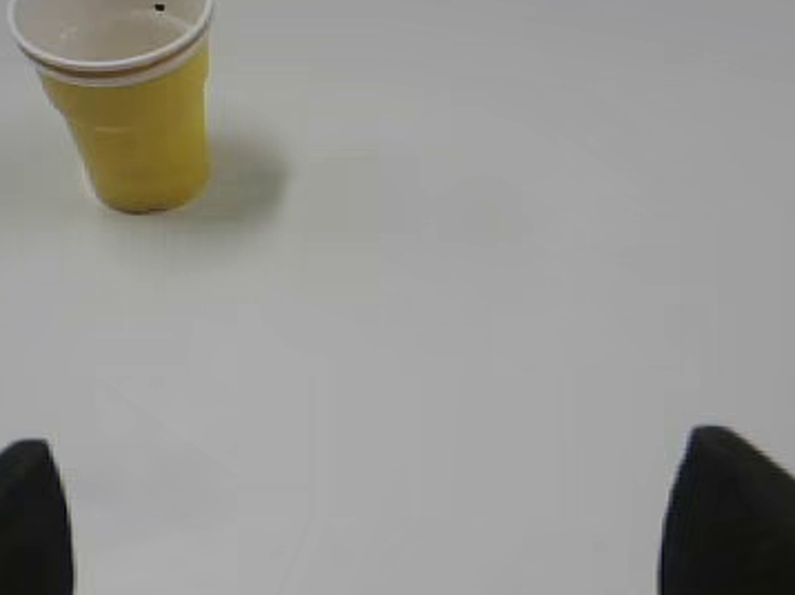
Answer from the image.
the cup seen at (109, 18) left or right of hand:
left
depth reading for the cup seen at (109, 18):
410 millimetres
